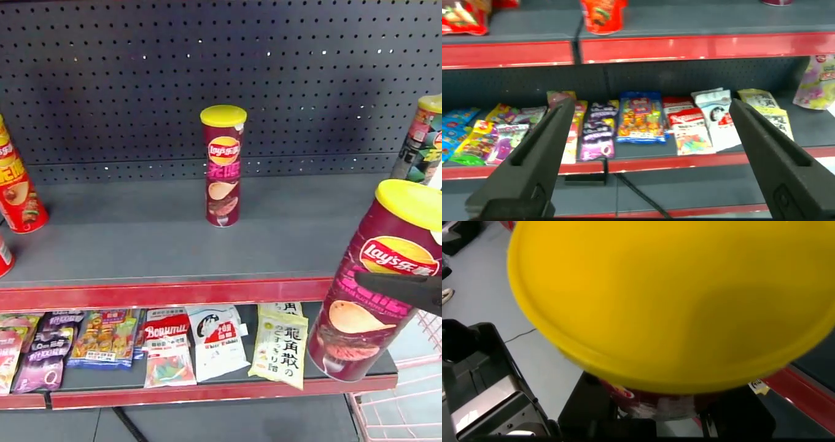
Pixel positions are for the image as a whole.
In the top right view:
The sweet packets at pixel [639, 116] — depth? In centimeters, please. 70.2 cm.
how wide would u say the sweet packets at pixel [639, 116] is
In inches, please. 6.2 in.
